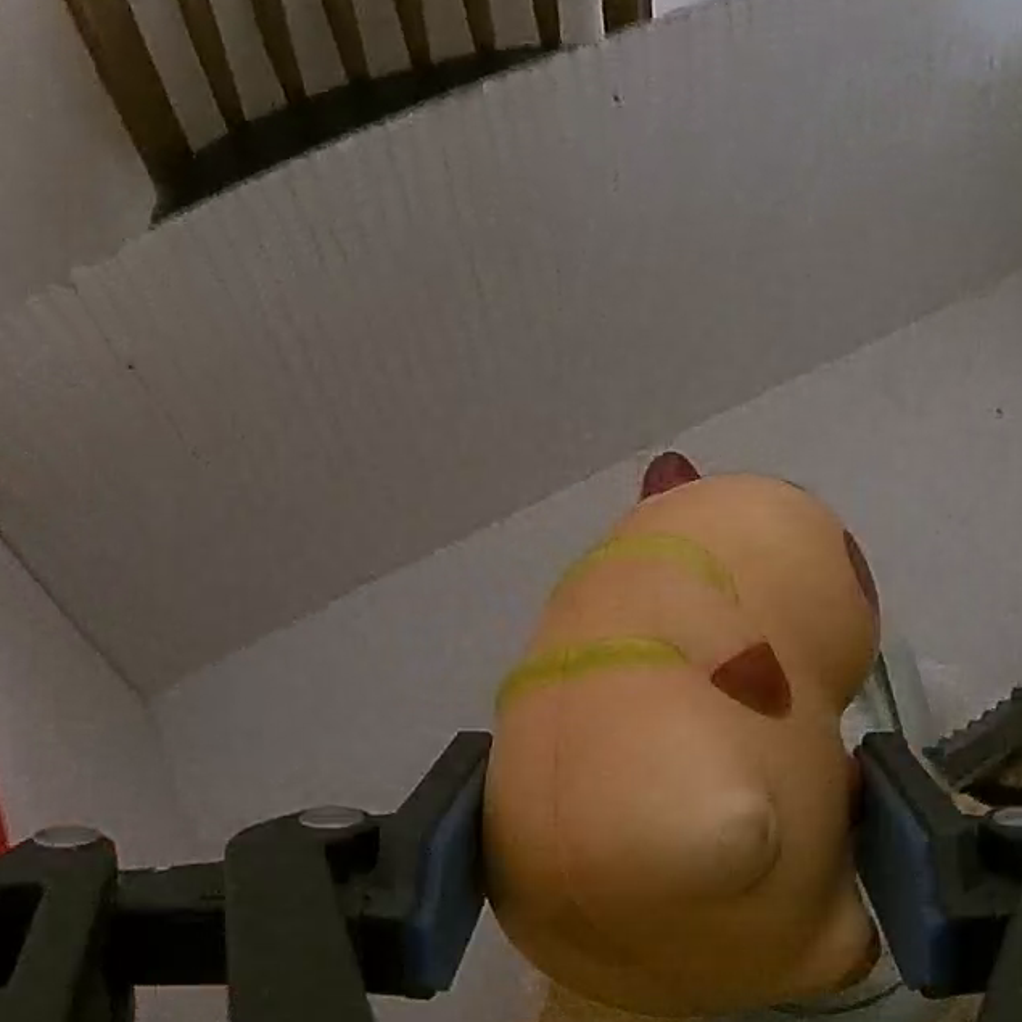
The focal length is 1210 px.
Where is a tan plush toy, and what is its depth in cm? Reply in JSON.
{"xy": [667, 791], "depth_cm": 11.7}
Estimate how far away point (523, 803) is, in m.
0.12
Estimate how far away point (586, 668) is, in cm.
13.1
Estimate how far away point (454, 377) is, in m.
0.22
